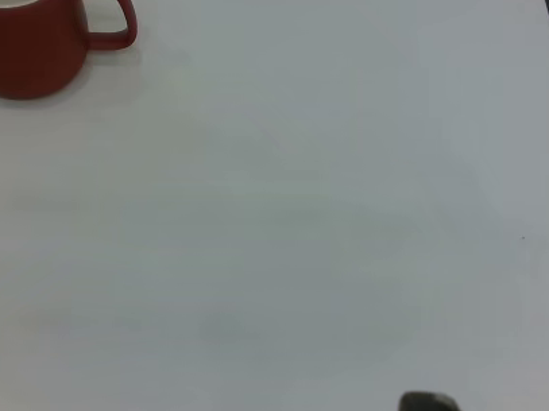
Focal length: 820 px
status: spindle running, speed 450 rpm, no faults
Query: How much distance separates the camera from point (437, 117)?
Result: 57.6 cm
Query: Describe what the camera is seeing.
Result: A mostly bare, pale surface with part of a dark red mug in the top left corner and a blurry dark shape at the bottom edge.
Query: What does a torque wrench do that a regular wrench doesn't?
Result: It lets you tighten a fastener to a specific torque.
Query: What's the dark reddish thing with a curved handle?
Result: It's a mug, partly cut off by the edge of the photo.
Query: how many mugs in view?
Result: One
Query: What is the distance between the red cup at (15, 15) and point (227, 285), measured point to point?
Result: 20.2 cm
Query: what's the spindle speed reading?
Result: 450 rpm
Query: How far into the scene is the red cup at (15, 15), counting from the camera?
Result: 48.2 cm
